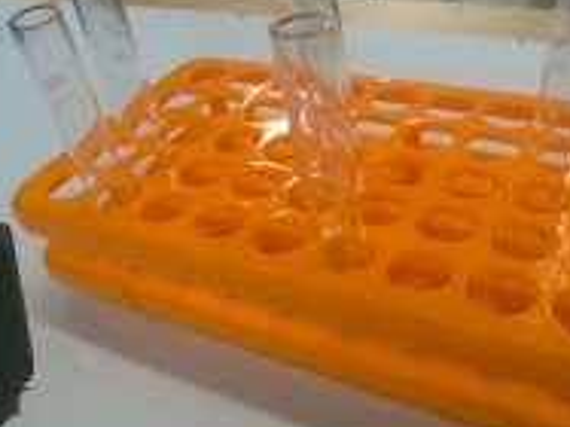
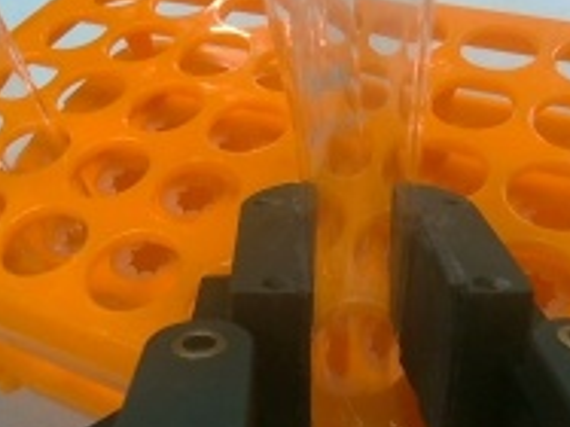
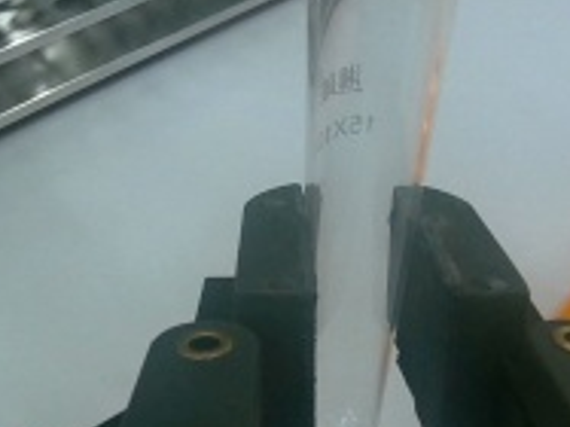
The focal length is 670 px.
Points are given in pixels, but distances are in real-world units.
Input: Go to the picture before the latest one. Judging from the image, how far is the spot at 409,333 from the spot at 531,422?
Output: That's roughly 2.3cm.
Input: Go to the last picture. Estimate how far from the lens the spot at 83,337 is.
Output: Roughly 24.2cm from the viewpoint.
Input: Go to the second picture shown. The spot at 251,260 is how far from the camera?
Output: Approximately 8.4cm.
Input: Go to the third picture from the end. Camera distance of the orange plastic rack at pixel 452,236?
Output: 19.4cm.
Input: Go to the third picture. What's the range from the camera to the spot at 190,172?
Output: I'd say 30.3cm.
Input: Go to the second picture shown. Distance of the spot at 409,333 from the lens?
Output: Estimated at 9.1cm.
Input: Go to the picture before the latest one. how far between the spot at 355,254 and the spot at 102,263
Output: It's about 5.9cm.
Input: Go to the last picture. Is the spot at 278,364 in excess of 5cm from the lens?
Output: Yes
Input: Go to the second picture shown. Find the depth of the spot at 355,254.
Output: Approximately 9.0cm.
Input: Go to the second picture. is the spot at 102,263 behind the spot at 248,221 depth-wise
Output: Yes
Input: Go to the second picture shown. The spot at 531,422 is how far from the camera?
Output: Maybe 7.2cm.
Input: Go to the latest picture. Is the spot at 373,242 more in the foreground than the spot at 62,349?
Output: Yes
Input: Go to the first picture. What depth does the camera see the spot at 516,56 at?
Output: The spot at 516,56 sits about 38.2cm away.
